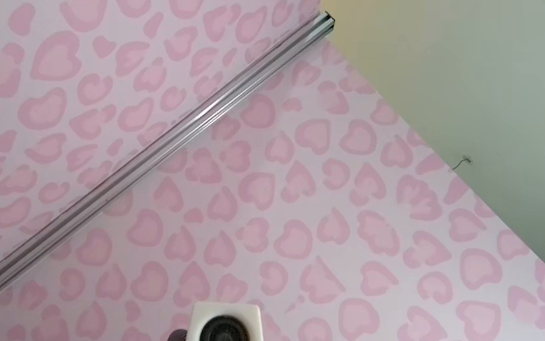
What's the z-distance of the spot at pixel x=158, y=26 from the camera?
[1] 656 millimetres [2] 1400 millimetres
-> [1] 656 millimetres
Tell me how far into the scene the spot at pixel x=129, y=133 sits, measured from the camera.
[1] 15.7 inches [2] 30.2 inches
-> [2] 30.2 inches
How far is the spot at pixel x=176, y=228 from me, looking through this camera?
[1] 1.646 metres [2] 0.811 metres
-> [2] 0.811 metres
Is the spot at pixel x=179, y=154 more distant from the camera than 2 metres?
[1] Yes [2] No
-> [2] No
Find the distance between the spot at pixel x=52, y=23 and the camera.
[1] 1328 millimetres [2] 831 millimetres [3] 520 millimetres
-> [3] 520 millimetres
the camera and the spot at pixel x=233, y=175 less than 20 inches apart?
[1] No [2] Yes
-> [1] No
